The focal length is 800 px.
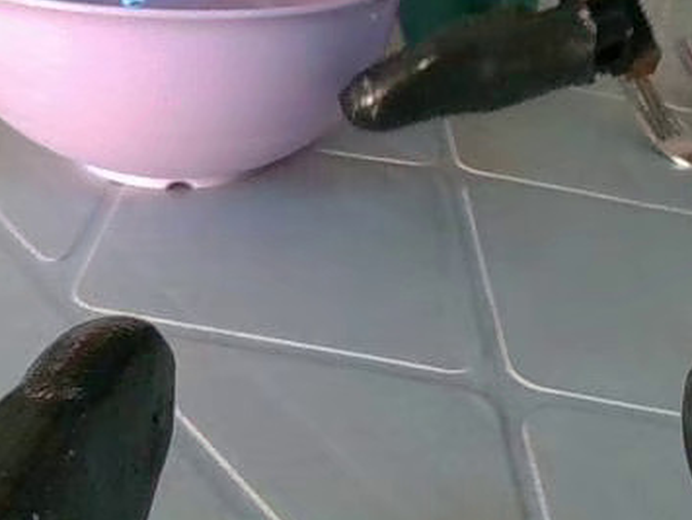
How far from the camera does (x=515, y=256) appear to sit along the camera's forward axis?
0.222 m

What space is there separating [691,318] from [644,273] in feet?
0.070

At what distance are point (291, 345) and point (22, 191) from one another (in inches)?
3.96

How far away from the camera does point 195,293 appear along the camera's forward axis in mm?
194

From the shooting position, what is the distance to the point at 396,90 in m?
0.204

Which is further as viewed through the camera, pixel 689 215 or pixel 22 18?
pixel 689 215

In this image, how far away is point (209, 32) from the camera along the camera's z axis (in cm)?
17.7

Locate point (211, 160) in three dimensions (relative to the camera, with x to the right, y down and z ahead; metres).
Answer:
(-0.037, -0.027, 0.221)

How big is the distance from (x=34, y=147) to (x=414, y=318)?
5.45 inches

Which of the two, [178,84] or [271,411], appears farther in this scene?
[178,84]

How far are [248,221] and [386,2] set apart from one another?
6.9cm

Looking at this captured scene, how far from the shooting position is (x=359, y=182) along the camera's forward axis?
0.818ft

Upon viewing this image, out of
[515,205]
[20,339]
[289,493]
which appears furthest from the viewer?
[515,205]

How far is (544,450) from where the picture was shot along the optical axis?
0.158m

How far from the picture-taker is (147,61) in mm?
183

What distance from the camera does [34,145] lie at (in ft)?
0.837

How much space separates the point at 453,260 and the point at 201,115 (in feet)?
0.248

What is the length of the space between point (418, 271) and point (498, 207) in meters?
0.048

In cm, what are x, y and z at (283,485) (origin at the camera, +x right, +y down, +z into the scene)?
(-1.2, 4.2, 14.5)

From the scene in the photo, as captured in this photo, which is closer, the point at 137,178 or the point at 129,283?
the point at 129,283

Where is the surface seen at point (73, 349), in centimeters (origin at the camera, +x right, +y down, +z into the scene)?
(-2.9, 1.0, 8.5)

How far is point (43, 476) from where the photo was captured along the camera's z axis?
6.5 cm

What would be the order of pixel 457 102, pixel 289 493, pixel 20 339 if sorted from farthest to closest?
1. pixel 457 102
2. pixel 20 339
3. pixel 289 493
